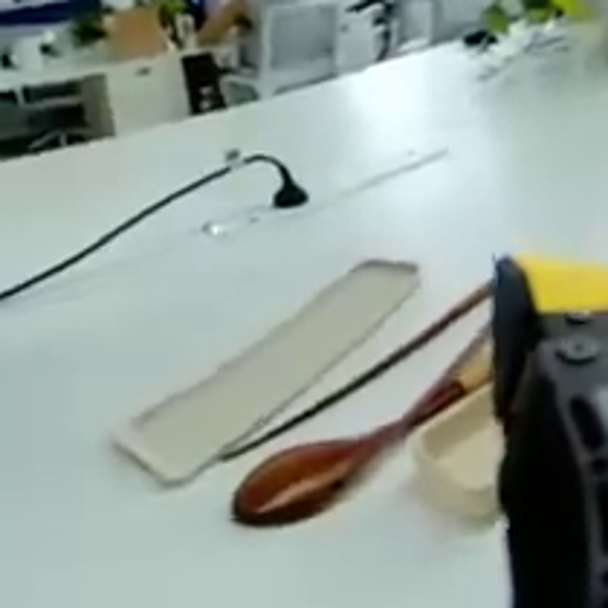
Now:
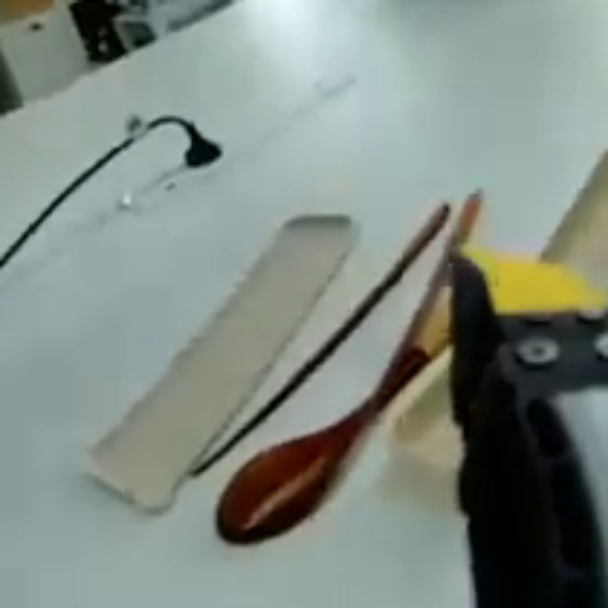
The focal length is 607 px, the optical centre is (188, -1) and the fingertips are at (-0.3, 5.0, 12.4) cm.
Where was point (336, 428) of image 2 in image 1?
[365, 438]
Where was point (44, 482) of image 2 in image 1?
[73, 444]
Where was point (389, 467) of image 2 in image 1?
[411, 476]
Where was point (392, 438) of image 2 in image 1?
[418, 452]
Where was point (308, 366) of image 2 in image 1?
[353, 383]
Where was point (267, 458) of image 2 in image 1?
[291, 456]
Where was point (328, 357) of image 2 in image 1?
[374, 378]
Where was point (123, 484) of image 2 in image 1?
[150, 457]
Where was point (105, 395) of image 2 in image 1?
[152, 381]
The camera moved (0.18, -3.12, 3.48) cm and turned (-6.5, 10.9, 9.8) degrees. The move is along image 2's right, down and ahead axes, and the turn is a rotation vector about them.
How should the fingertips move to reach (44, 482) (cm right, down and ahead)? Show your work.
In image 1: (73, 444)
Lens distortion: too large to triangulate
Depth by eye ≈ 22.9 cm
Right of the camera ≈ -7.3 cm
Down from the camera ≈ 24.5 cm
Offset = (right, down, depth) − fingertips = (-7.3, 24.5, 22.9) − (-0.3, 5.0, 12.4) = (-7.0, 19.5, 10.5) cm
Between the fingers? no
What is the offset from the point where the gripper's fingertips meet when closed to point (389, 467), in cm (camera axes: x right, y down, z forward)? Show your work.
In image 1: (411, 476)
Lens distortion: too large to triangulate
Depth by eye ≈ 18.7 cm
Right of the camera ≈ 8.4 cm
Down from the camera ≈ 19.6 cm
Offset = (right, down, depth) − fingertips = (8.4, 19.6, 18.7) − (-0.3, 5.0, 12.4) = (8.7, 14.6, 6.3) cm
Between the fingers? no
